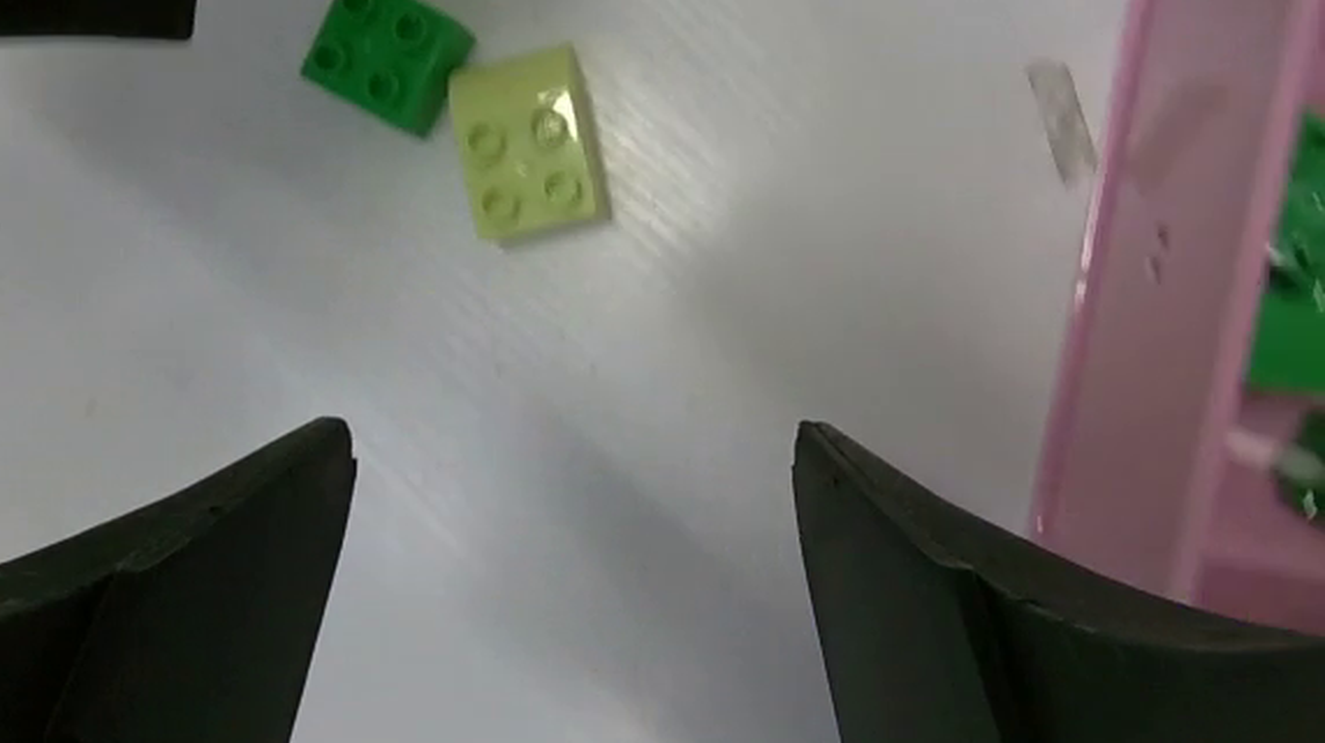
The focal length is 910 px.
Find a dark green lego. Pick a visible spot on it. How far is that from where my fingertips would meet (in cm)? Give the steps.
Where the fingertips would meet: pixel (568, 441), depth: about 14.9 cm
Dark green lego: pixel (385, 52), depth: about 22.7 cm
Ahead = object depth - fingertip depth = 22.7 - 14.9 = 7.8 cm
Right of the fingertips: about -4.9 cm
Down from the fingertips: about -8.7 cm
Straight-line distance = sqrt(ahead^2 + right^2 + down^2) = sqrt(7.8^2 + (-4.9)^2 + (-8.7)^2) = 12.7 cm
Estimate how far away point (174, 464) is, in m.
0.266
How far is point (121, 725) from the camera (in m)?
0.080
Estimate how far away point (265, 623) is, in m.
0.112
